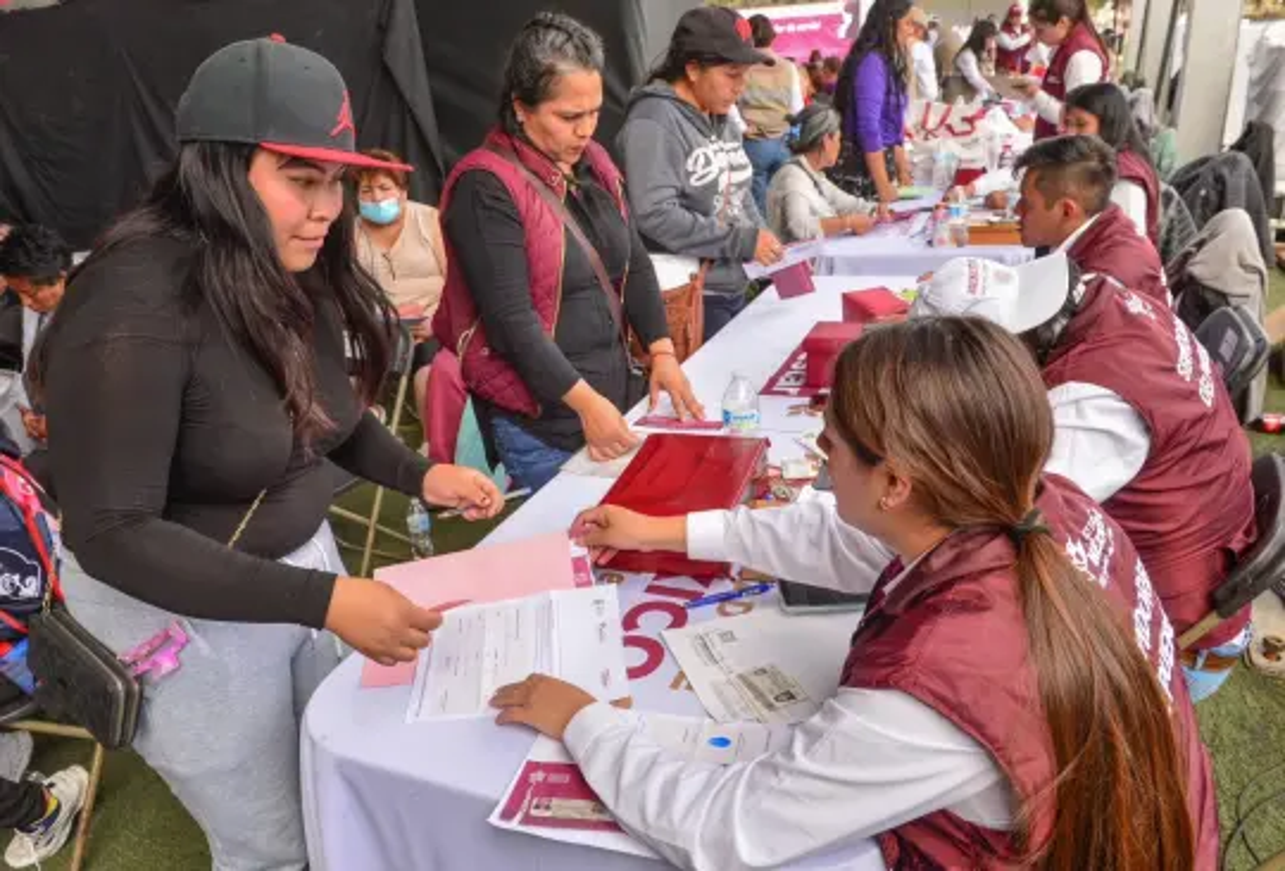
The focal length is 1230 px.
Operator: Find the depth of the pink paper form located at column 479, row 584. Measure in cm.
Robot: Roughly 158.9 cm from the viewpoint.
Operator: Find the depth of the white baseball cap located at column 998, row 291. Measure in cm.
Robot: Roughly 180.5 cm from the viewpoint.
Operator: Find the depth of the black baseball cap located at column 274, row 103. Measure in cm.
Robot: Roughly 126.2 cm from the viewpoint.
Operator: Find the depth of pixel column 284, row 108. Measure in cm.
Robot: Roughly 126.5 cm from the viewpoint.
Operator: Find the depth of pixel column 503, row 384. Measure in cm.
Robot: Roughly 211.1 cm from the viewpoint.
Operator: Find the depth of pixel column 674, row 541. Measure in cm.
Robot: Roughly 161.0 cm from the viewpoint.
